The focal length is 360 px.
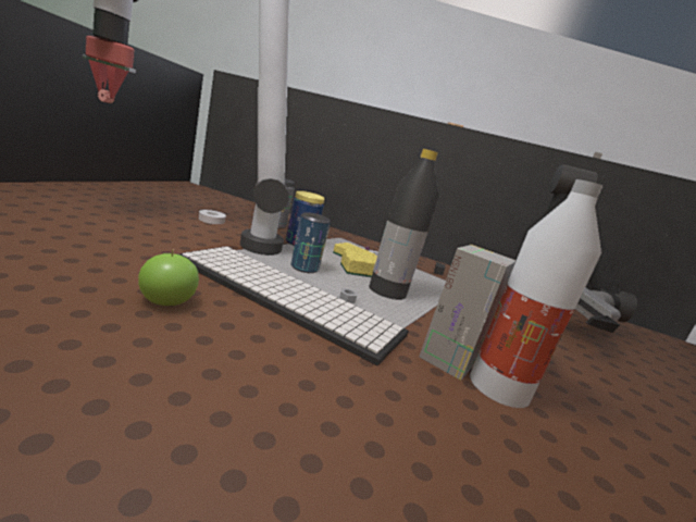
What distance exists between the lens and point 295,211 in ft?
3.084

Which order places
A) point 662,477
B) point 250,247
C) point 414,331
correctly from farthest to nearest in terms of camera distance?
point 250,247, point 414,331, point 662,477

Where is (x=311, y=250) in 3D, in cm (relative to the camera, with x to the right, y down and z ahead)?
(-7.8, -2.2, 77.6)

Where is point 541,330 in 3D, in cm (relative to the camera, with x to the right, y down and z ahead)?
(25.0, 8.9, 47.0)

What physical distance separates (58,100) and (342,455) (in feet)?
3.602

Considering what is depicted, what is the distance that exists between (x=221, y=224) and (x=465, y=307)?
0.716 m

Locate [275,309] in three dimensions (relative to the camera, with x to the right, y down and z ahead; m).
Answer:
(-0.117, 0.078, 0.586)

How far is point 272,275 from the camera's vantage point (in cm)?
69.2

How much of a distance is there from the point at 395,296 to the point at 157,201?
0.747 metres

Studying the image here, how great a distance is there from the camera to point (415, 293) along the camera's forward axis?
85.3 cm

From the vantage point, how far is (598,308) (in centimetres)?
77.1

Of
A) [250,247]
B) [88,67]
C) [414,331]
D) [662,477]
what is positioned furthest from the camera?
[88,67]

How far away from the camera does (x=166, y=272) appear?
49.4 cm

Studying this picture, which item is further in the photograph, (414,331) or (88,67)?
(88,67)

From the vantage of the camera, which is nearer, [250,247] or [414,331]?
[414,331]

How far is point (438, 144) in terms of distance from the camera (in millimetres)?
1219

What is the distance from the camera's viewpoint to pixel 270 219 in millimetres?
830

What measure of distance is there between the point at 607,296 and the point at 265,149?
0.843 meters

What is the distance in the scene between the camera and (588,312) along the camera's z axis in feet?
2.573

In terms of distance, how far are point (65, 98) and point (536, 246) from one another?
1147 millimetres

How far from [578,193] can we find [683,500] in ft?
1.216

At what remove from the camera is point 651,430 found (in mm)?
539
